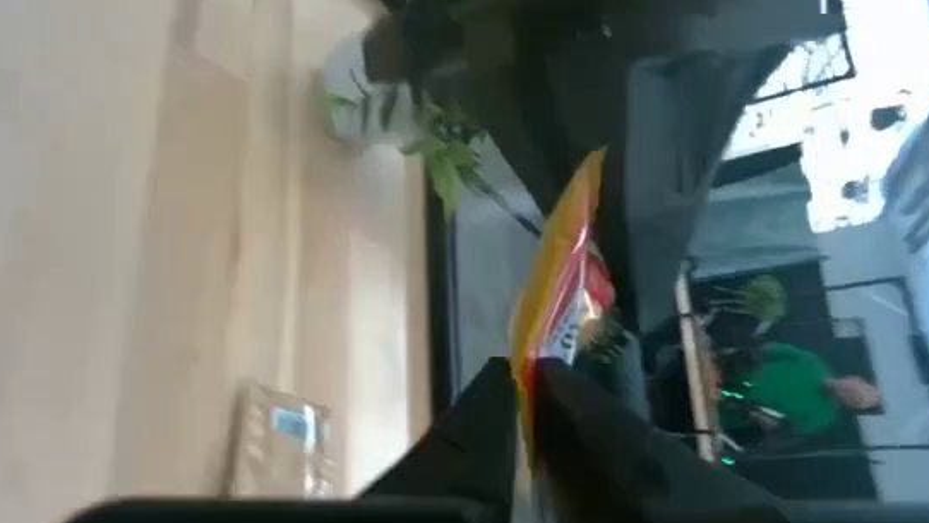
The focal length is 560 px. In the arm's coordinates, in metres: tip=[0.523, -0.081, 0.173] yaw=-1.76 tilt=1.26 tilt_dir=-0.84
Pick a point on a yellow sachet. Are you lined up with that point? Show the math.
Yellow sachet: at (564, 270)
Spot straight below the gripper: (17, 468)
Offset right in the picture ≈ -0.003 m
Offset up in the picture ≈ 0.021 m
Picture right, in the arm's axes = (cos(yaw), sin(yaw)) = (cos(-1.76), sin(-1.76)) = (-0.188, -0.982)
Picture up, in the arm's axes = (-sin(yaw), cos(yaw)) = (0.982, -0.188)
Move = offset right · picture right + offset up · picture up = -0.003 · (-0.188, -0.982) + 0.021 · (0.982, -0.188) = (0.021, -0.001) m
Target = tip + move = (0.523, -0.081) + (0.021, -0.001) = (0.544, -0.082) m
Distance to move = √(0.021² + (-0.001)²) = 0.021 m
Lined up (within 0.02 m)? 0.021 ≥ 0.02, so no
